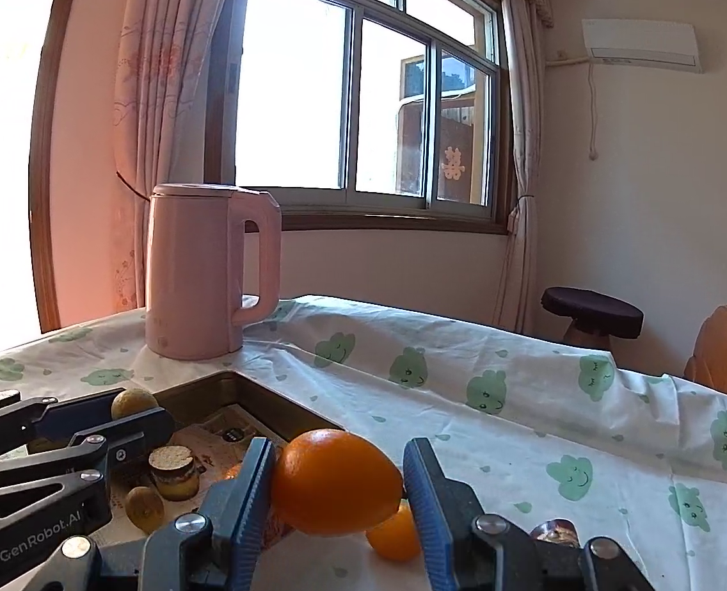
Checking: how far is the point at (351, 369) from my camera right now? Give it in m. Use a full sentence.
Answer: The distance between the lens and the point at (351, 369) is 0.45 meters.
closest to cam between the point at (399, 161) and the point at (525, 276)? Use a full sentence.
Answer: In the comparison between the point at (399, 161) and the point at (525, 276), the closer to the camera is the point at (399, 161).
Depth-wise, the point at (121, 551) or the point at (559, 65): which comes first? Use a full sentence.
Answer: Between the point at (121, 551) and the point at (559, 65), the one closer to the camera is the point at (121, 551).
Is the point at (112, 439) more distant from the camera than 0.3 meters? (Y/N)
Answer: N.
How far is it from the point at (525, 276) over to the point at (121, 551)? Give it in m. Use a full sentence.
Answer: As the crow flies, the point at (525, 276) to the point at (121, 551) is 2.46 meters.
